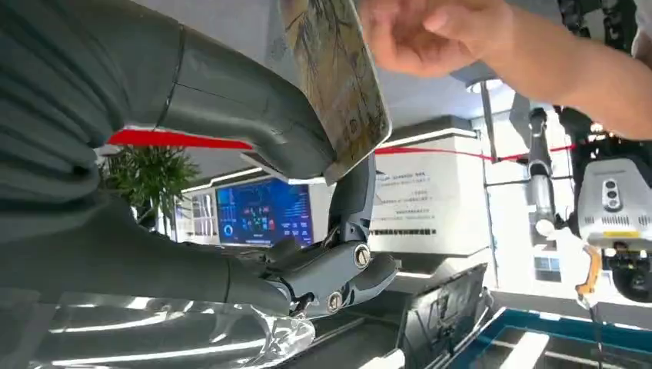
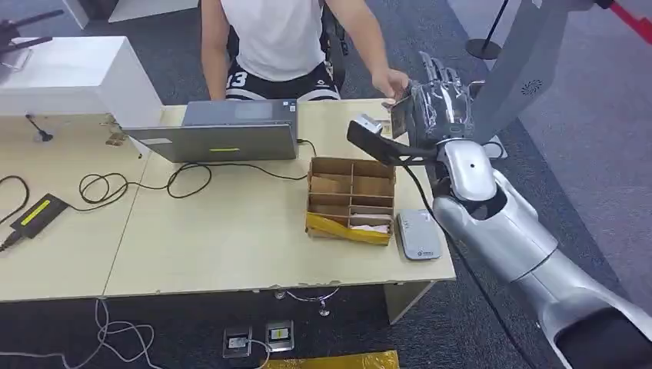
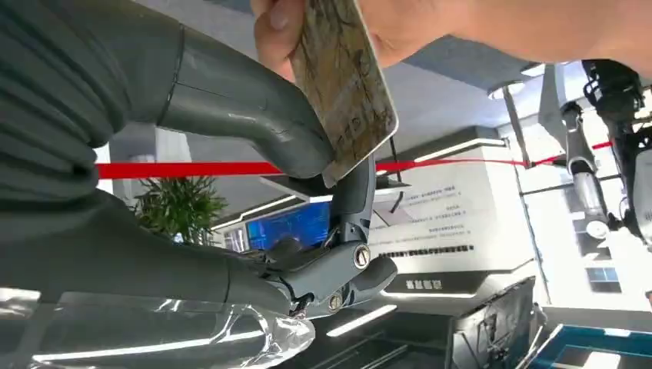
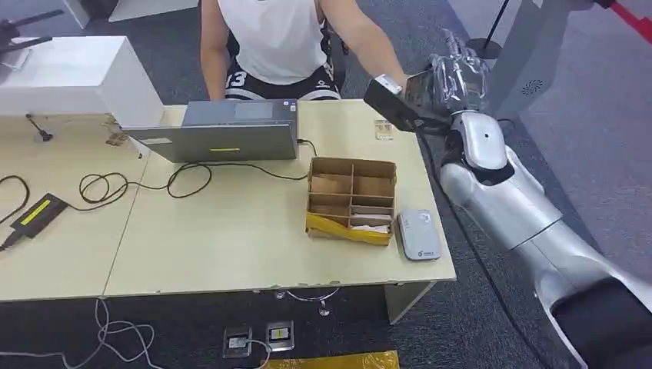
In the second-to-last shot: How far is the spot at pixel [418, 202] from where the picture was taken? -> Roughly 6.35 m.
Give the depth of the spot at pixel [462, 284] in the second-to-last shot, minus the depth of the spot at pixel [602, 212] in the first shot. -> 4.40 m.
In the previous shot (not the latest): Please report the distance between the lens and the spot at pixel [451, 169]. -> Roughly 5.87 m.
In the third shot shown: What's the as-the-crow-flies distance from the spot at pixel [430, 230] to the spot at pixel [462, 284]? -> Roughly 1.09 m.
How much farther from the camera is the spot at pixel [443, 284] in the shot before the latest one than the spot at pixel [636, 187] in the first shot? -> 4.75 m.
